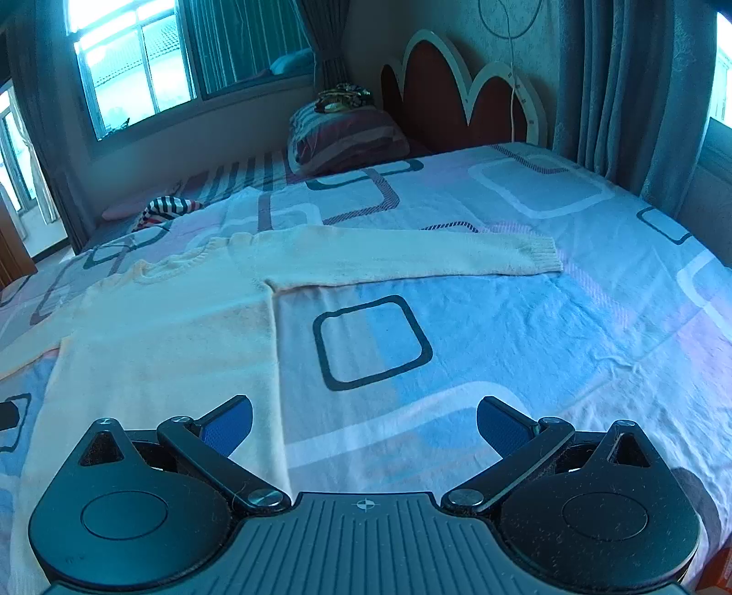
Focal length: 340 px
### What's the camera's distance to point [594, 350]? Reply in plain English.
0.286 m, roughly.

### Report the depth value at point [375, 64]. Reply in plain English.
1.681 m, roughly.

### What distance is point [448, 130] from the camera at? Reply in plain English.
I'd say 1.257 m.

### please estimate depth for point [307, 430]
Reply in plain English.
The depth is 0.271 m.

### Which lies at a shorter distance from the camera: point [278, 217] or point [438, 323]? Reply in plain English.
Point [438, 323], by the look of it.

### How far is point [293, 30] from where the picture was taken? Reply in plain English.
1.704 m or so.

